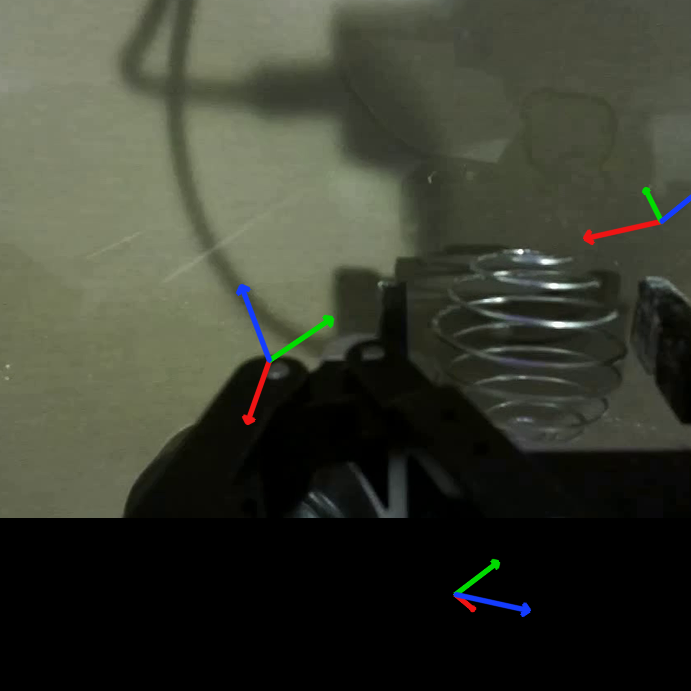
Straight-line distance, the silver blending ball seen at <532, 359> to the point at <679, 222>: 0.061 m.
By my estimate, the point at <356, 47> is 0.170 m from the camera.
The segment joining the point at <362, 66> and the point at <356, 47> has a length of 0.006 m.
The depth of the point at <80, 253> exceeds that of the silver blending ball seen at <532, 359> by 0.035 m.
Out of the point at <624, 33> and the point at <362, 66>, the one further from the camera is the point at <362, 66>.
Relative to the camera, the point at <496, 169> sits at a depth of 0.170 m.
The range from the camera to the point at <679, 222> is 0.160 m.
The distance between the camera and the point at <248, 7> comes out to 0.176 m.
